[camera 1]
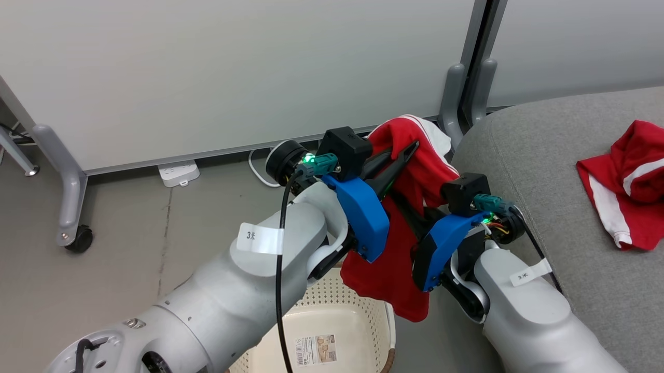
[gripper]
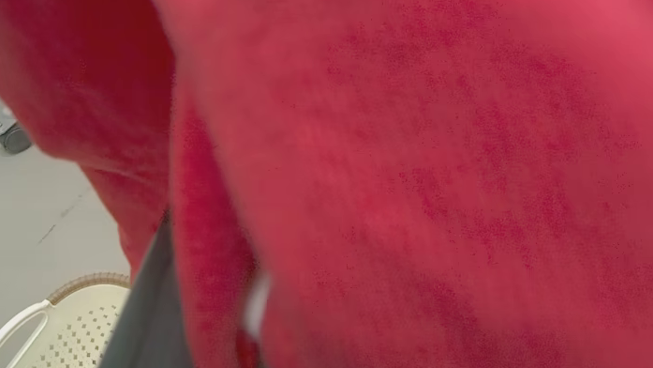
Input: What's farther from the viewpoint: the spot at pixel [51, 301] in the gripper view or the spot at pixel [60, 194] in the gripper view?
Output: The spot at pixel [60, 194] in the gripper view.
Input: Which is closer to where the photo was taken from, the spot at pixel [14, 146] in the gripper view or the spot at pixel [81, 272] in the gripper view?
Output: The spot at pixel [81, 272] in the gripper view.
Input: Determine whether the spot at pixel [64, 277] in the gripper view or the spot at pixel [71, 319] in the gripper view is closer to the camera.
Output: The spot at pixel [71, 319] in the gripper view.
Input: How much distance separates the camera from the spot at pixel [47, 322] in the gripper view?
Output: About 0.445 m.
